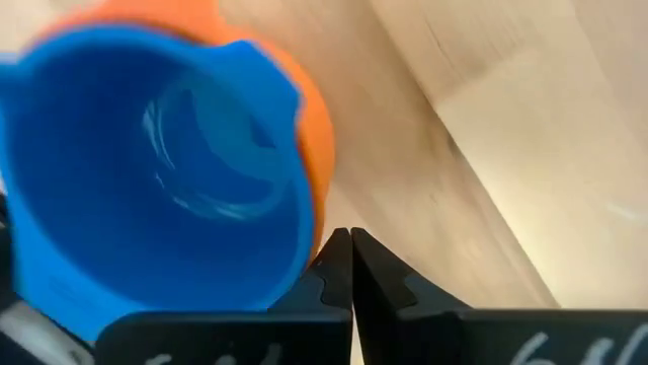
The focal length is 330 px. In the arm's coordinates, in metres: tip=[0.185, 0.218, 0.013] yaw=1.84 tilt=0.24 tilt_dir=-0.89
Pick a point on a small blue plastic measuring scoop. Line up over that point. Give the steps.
Small blue plastic measuring scoop: at (152, 173)
Where the gripper would land: (361, 200)
Error right in the picture ≈ -0.086 m
Error up in the picture ≈ 0.009 m
Picture right, in the arm's axes = (cos(yaw), sin(yaw)) = (cos(1.84), sin(1.84)) = (-0.266, 0.964)
Picture up, in the arm's axes = (-sin(yaw), cos(yaw)) = (-0.964, -0.266)
Move = error right × picture right + error up × picture up = -0.086 × (-0.266, 0.964) + 0.009 × (-0.964, -0.266) = (0.014, -0.085) m
Goal = tip + move = (0.185, 0.218) + (0.014, -0.085) = (0.199, 0.133) m
Distance to move = √(0.014² + (-0.085)²) = 0.086 m
Lined up before moving (within 0.02 m)? 0.086 ≥ 0.02, so no
